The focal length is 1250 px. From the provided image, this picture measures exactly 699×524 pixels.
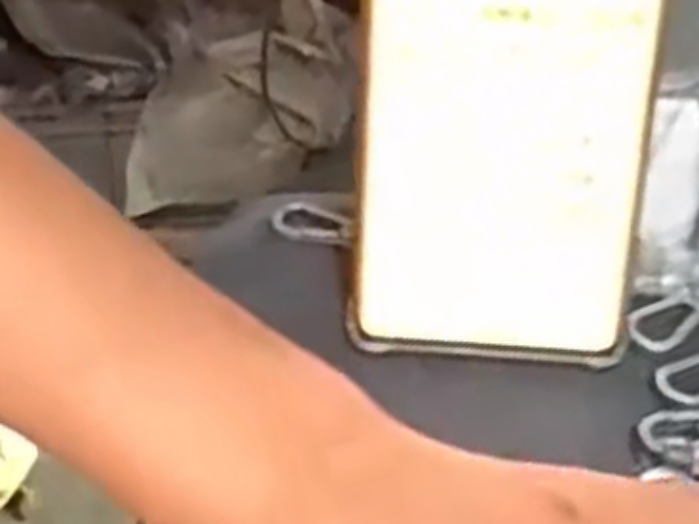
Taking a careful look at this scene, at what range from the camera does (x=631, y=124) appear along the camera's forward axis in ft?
1.12

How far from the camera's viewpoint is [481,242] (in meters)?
0.36

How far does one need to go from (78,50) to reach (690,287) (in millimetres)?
960

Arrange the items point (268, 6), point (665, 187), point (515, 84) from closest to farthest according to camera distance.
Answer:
point (515, 84)
point (665, 187)
point (268, 6)

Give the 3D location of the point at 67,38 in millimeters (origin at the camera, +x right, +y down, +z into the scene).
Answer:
(-283, -224, 1226)

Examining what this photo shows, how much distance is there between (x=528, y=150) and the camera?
13.60 inches

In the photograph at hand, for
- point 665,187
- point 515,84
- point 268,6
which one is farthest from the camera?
point 268,6

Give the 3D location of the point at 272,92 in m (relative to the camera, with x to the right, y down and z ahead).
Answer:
(-0.076, -0.170, 1.240)

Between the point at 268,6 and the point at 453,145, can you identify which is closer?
the point at 453,145

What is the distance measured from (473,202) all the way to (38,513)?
3.039ft

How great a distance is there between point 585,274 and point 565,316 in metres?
0.01

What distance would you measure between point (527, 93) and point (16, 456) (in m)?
0.91

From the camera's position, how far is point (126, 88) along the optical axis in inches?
50.30

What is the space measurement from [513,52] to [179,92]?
0.96 metres

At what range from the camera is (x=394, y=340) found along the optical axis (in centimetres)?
37.0

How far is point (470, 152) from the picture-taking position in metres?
0.35

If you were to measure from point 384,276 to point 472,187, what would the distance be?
0.119ft

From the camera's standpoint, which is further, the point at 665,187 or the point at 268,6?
the point at 268,6

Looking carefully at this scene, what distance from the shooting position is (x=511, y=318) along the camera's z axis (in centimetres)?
36.6

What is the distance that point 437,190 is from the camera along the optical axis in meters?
0.35

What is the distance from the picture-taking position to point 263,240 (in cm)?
41.4

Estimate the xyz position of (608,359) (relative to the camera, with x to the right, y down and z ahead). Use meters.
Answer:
(0.073, 0.027, 0.371)

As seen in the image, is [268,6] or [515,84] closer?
[515,84]
